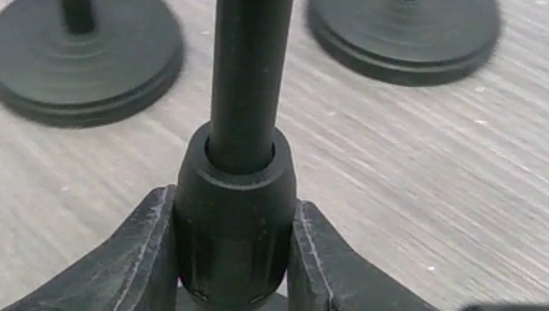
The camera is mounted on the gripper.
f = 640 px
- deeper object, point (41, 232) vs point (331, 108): point (331, 108)
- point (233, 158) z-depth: 11.4cm
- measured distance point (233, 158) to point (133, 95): 21.6cm
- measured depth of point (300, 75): 34.9cm
